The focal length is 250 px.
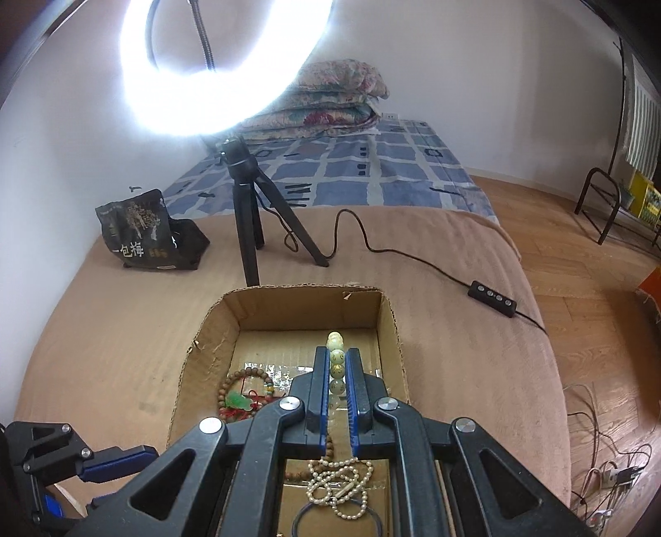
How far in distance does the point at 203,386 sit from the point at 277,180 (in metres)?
0.545

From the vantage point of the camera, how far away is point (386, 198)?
0.483 meters

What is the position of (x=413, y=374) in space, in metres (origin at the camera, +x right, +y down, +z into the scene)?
(0.080, 0.086, 0.232)

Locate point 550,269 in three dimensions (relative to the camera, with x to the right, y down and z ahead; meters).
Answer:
(0.868, -0.069, 0.733)

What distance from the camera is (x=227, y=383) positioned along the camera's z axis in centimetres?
22.1

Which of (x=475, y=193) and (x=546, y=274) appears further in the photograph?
(x=546, y=274)

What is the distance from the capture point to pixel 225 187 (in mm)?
598

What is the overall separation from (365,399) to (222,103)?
0.809 feet

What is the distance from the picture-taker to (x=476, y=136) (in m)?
1.123

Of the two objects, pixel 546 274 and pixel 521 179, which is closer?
pixel 546 274

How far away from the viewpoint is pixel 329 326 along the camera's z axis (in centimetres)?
26.5

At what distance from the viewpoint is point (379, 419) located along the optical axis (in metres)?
0.074

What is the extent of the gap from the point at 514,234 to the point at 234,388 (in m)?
1.164

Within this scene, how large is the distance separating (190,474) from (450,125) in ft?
5.294

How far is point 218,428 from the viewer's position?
0.210 feet

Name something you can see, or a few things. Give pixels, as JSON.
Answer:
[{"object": "pale green bead bracelet", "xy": [337, 369]}]

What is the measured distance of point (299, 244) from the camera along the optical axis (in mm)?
385
